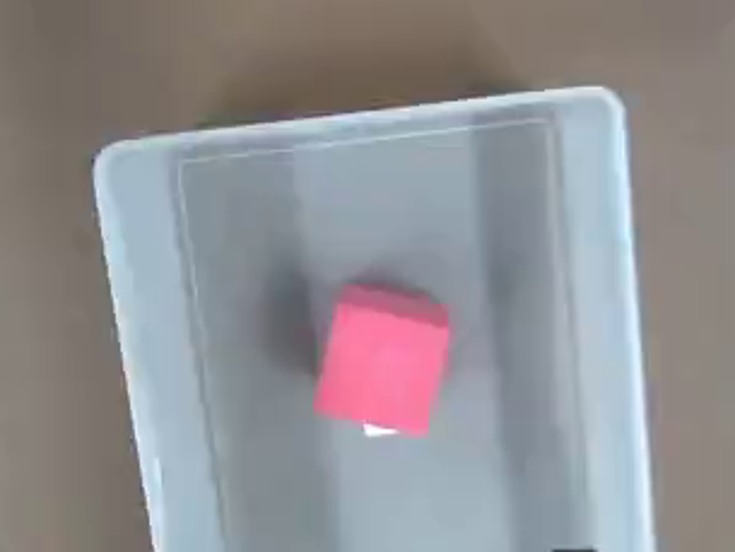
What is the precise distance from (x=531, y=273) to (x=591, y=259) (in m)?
0.043

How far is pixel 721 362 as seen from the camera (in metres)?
0.533

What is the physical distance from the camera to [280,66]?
0.508 meters

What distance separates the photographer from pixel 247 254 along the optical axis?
52.7 cm

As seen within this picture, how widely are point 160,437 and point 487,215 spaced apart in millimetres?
212

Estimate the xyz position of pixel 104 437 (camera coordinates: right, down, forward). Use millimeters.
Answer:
(-155, 95, 551)

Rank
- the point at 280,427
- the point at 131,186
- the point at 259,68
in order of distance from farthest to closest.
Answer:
the point at 280,427 > the point at 259,68 > the point at 131,186

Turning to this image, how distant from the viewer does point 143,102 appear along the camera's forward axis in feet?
1.683

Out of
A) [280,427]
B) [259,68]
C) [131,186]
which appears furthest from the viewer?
[280,427]

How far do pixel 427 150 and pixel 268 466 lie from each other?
20.5 cm

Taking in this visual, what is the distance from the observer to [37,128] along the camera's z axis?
517 mm

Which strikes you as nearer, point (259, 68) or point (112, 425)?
point (259, 68)

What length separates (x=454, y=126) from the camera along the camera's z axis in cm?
51.0

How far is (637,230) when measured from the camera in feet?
1.707

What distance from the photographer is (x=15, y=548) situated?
22.24 inches

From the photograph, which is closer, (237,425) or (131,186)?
(131,186)

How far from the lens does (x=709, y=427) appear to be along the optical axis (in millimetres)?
540

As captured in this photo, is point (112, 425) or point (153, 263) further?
point (112, 425)

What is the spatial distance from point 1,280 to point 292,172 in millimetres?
182

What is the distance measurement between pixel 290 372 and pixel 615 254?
0.201 m

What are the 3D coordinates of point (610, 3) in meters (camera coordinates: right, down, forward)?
(0.130, -0.146, 0.498)

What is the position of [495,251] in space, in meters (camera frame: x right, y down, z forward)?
(0.071, -0.014, 0.523)

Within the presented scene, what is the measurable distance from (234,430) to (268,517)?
56mm
